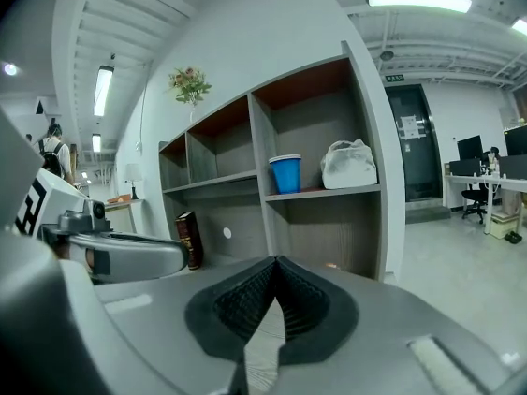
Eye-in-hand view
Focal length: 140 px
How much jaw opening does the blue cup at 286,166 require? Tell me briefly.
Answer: 5.6 cm or so.
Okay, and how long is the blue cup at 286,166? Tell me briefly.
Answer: Roughly 8.2 cm at its longest.
